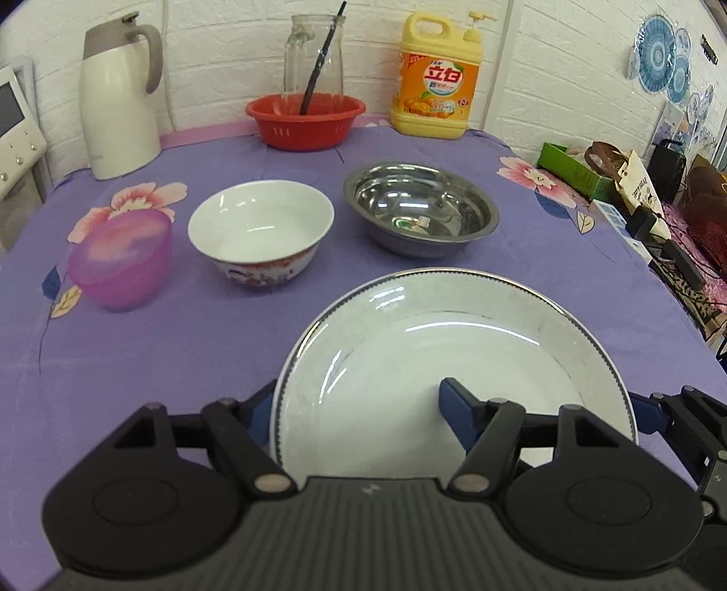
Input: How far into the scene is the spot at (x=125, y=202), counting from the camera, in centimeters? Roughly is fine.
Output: 33
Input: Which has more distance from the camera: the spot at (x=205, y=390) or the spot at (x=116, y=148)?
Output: spot at (x=116, y=148)
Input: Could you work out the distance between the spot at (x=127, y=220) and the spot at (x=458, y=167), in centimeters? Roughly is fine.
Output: 44
